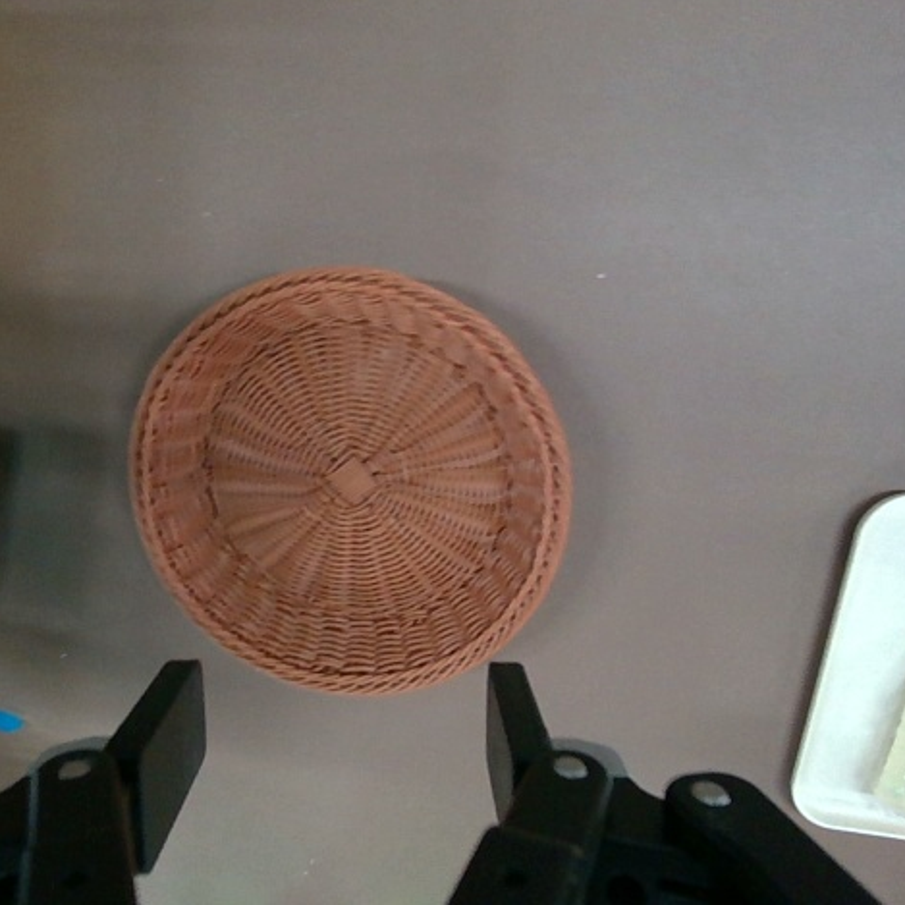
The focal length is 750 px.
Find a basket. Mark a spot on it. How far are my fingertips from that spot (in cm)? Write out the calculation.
Where the fingertips would meet: at (349, 691), depth ≈ 16.3 cm
Basket: at (350, 456), depth ≈ 52.0 cm
Ahead = object depth − fingertip depth = 52.0 − 16.3 = 35.7 cm
Right of the fingertips ≈ -2.6 cm
Down from the fingertips ≈ -4.9 cm
Total distance = √(ahead² + right² + down²) = √(35.7² + (-2.6)² + (-4.9)²) = 36.1 cm
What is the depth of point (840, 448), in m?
0.493
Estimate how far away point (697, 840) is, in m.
0.096
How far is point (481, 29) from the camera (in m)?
0.456
